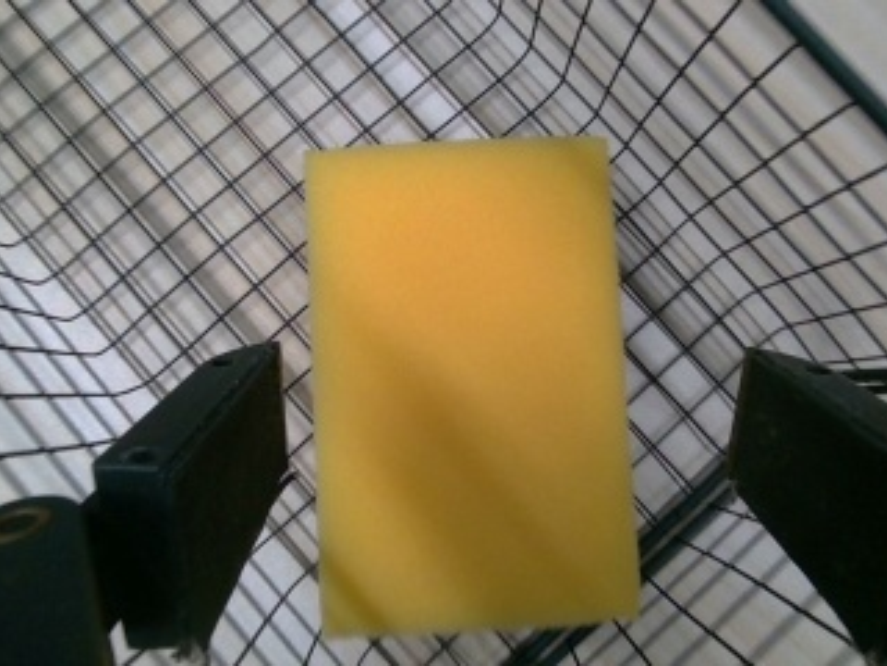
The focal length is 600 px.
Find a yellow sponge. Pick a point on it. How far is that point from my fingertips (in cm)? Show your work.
Where the fingertips would meet: pixel (495, 367), depth: about 11.2 cm
Yellow sponge: pixel (472, 434), depth: about 13.0 cm
Ahead = object depth - fingertip depth = 13.0 - 11.2 = 1.8 cm
Right of the fingertips: about -0.4 cm
Down from the fingertips: about 1.5 cm
Distance = sqrt(ahead^2 + right^2 + down^2) = sqrt(1.8^2 + (-0.4)^2 + 1.5^2) = 2.4 cm
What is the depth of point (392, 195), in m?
0.135
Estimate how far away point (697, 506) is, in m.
0.163
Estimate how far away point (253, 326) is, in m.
0.165
